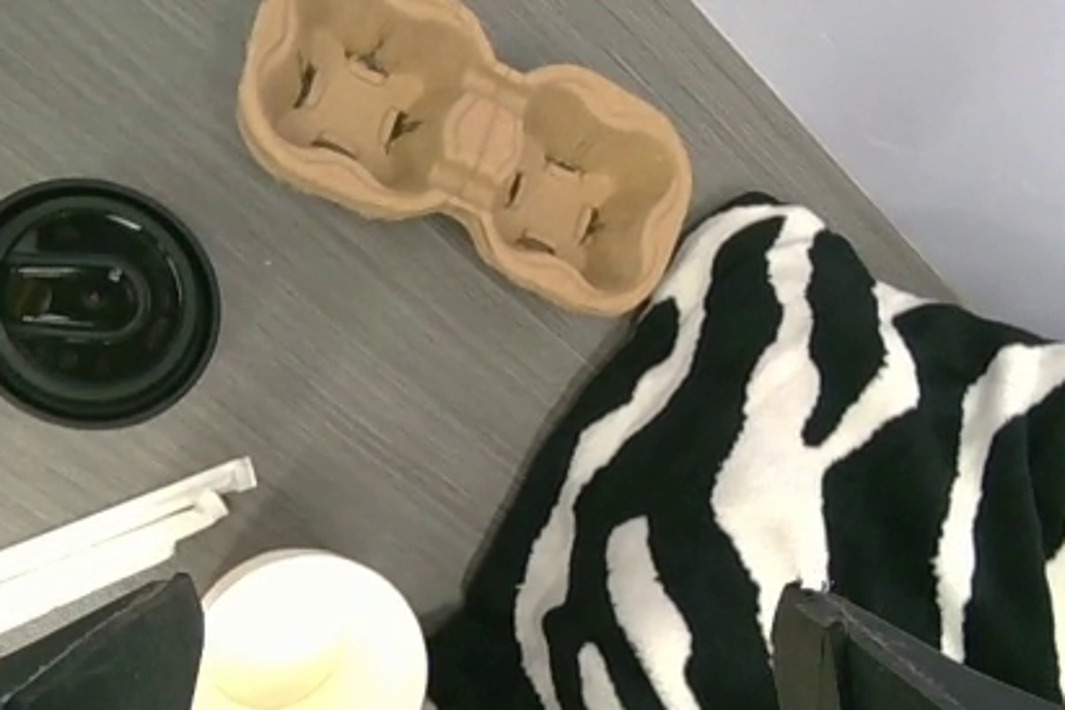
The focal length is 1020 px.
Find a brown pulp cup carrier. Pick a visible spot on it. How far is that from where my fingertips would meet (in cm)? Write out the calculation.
Where the fingertips would meet: pixel (490, 609), depth ≈ 14.9 cm
Brown pulp cup carrier: pixel (382, 104), depth ≈ 47.7 cm
Ahead = object depth - fingertip depth = 47.7 - 14.9 = 32.8 cm
Right of the fingertips ≈ -5.7 cm
Down from the fingertips ≈ -19.8 cm
Total distance = √(ahead² + right² + down²) = √(32.8² + (-5.7)² + (-19.8)²) = 38.7 cm
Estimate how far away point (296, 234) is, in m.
0.477
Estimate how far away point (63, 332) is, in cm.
34.4
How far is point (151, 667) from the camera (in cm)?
12.8
